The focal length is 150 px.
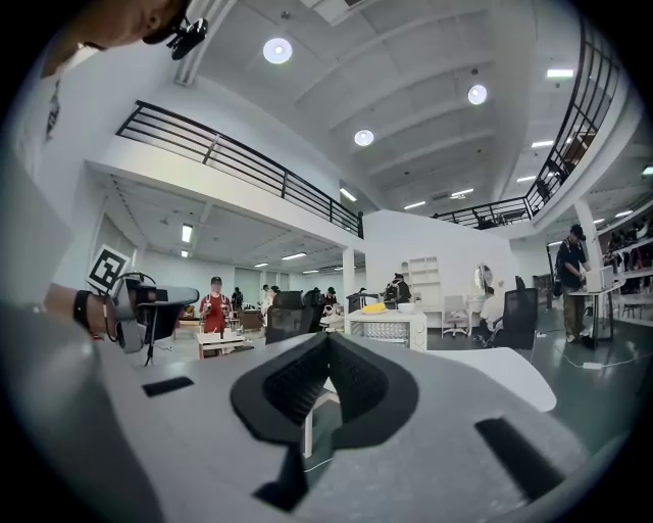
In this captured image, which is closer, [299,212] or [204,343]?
[204,343]

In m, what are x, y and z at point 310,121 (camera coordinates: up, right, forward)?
(4.106, -0.485, 3.723)

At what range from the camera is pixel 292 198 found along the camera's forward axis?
3.203 metres

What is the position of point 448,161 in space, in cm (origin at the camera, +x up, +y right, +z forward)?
(381.3, 487.8, 459.3)

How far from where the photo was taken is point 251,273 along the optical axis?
21.837ft

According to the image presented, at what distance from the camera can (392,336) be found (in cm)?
89.3

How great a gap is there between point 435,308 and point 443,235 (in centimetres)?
185.5

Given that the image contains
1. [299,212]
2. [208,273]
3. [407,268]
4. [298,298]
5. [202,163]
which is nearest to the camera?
[298,298]

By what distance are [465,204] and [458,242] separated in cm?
513.3

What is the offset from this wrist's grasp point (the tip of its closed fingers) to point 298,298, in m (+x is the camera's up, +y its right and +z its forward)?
(-0.345, -0.263, 1.310)

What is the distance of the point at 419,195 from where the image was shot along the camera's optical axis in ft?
22.476

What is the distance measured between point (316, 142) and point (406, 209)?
5967mm

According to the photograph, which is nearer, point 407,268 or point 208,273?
point 407,268

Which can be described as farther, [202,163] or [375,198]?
[375,198]

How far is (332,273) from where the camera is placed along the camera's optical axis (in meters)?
7.177

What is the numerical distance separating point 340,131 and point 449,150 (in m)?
4.165

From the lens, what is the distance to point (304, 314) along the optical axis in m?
1.371

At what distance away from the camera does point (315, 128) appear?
387.1 centimetres

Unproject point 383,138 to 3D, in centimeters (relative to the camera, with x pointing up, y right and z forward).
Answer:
(417.4, 198.3, 442.8)

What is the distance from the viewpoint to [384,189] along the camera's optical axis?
6.757 meters

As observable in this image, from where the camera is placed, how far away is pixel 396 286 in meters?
2.948

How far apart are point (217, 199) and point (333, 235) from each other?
8.435 feet

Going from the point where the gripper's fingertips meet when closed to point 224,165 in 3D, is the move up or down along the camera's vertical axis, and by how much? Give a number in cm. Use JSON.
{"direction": "up", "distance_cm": 163.1}

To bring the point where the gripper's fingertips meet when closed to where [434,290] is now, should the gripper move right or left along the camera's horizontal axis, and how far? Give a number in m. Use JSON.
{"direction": "right", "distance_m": 2.640}

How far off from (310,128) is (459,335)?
6522mm

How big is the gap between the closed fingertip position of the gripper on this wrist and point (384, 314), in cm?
78.2

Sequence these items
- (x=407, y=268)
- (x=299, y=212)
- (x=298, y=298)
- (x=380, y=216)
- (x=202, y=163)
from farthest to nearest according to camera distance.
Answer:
(x=380, y=216) → (x=407, y=268) → (x=299, y=212) → (x=202, y=163) → (x=298, y=298)
